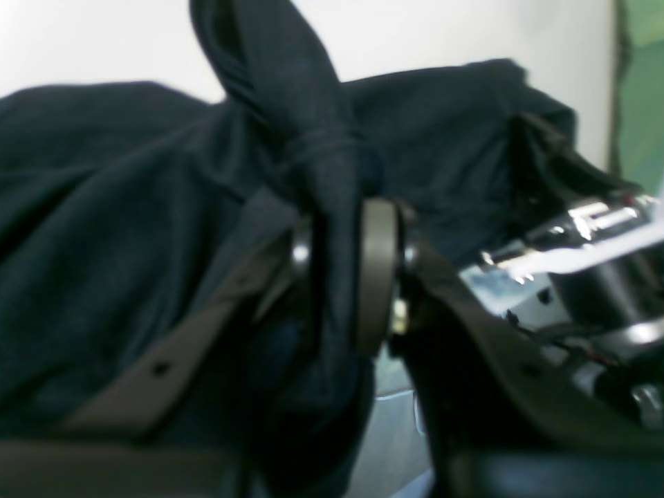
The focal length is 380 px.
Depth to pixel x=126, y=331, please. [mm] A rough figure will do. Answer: 156 mm.
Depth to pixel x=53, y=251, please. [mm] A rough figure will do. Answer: 141 mm.
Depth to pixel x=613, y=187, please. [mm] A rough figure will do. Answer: 232 mm.
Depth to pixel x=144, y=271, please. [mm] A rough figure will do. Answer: 156 mm.
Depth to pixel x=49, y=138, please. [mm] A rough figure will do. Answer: 160 mm.
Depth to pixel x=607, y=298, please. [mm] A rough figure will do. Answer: 222 mm.
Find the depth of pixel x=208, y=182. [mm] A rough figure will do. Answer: 159 mm.
